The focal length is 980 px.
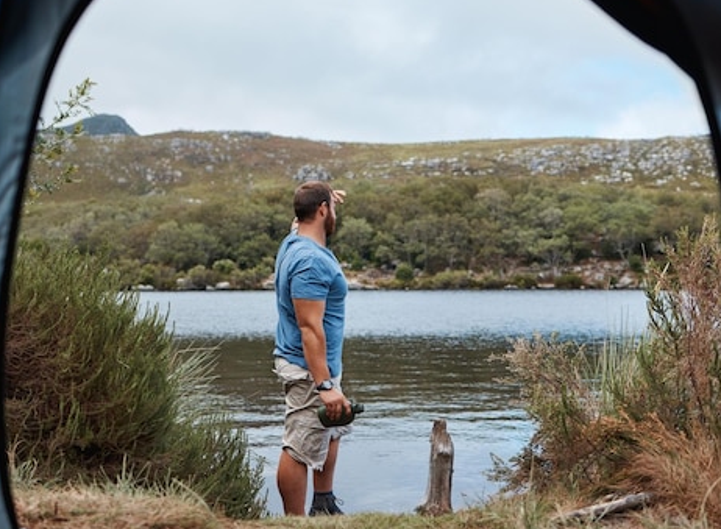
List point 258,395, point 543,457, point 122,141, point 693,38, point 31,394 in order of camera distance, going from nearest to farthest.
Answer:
point 693,38
point 31,394
point 543,457
point 258,395
point 122,141

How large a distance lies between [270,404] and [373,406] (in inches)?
97.4

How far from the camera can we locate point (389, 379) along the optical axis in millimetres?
23238

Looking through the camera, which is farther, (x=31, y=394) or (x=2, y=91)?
(x=31, y=394)

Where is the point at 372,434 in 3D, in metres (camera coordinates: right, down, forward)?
(0.20, 2.97, 17.30)

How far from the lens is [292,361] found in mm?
4462

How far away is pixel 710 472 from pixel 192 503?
2327mm

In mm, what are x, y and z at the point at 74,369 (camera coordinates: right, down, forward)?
(-1544, 563, 5292)

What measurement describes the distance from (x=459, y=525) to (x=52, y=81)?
8.67 ft

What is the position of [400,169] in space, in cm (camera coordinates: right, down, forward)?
(301, -721, 7433)

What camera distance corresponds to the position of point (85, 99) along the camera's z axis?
592 cm

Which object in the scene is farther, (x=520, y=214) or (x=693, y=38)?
(x=520, y=214)

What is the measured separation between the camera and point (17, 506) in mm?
3322

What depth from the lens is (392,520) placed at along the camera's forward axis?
435 cm

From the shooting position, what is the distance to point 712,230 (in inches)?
202

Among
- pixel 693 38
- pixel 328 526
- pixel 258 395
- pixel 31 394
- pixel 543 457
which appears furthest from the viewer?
pixel 258 395

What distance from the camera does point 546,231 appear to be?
157 feet

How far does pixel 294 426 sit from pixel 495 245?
4373 cm

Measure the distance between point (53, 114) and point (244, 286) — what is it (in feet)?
114

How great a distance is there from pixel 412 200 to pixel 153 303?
41408mm

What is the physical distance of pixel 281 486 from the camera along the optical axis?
15.2 ft

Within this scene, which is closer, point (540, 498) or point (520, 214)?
point (540, 498)

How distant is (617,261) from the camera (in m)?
46.4
